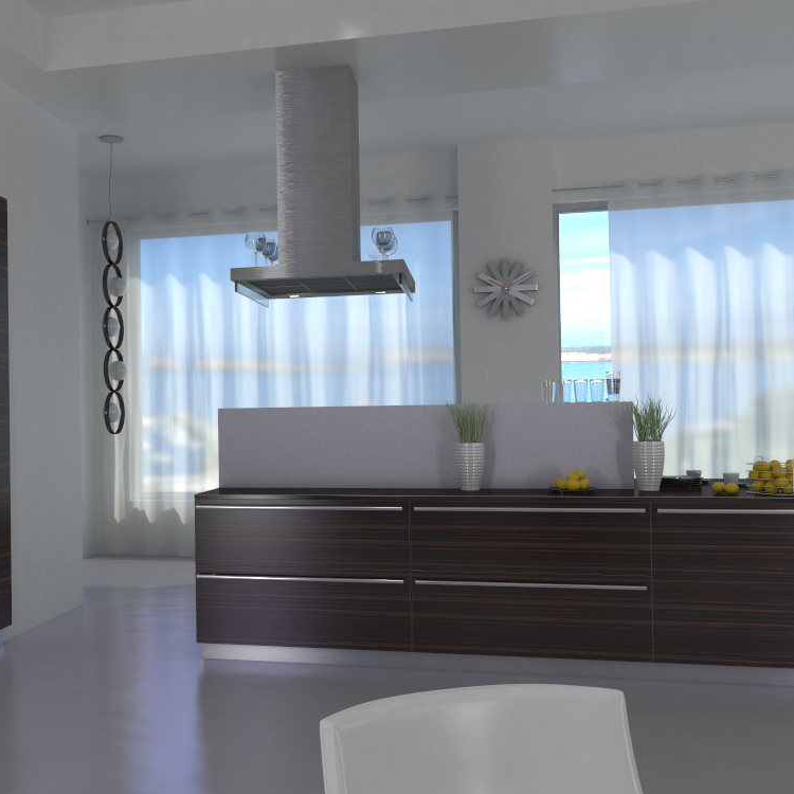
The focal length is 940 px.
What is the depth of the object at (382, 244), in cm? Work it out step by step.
Edge pixels: (384, 227), (384, 259)
Actual size ≈ 18.3 cm
Size in the image = 259 − 227 = 32 px
Depth = focal length × actual size / size in the image = 940 × 18.3 / 32 = 537.6 cm
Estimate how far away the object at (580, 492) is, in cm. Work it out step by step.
Edge pixels: (549, 491), (597, 491)
Actual size ≈ 24.0 cm
Size in the image = 597 − 549 = 48 px
Depth = focal length × actual size / size in the image = 940 × 24.0 / 48 = 470.0 cm
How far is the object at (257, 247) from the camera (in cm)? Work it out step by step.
Edge pixels: (257, 232), (253, 265)
Actual size ≈ 19.3 cm
Size in the image = √((257 − 253)² + (265 − 232)²) = 33 px
Depth = focal length × actual size / size in the image = 940 × 19.3 / 33 = 549.8 cm
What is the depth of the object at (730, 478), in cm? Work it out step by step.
Edge pixels: (713, 477), (753, 478)
Actual size ≈ 20.7 cm
Size in the image = √((753 − 713)² + (478 − 477)²) = 40 px
Depth = focal length × actual size / size in the image = 940 × 20.7 / 40 = 486.4 cm
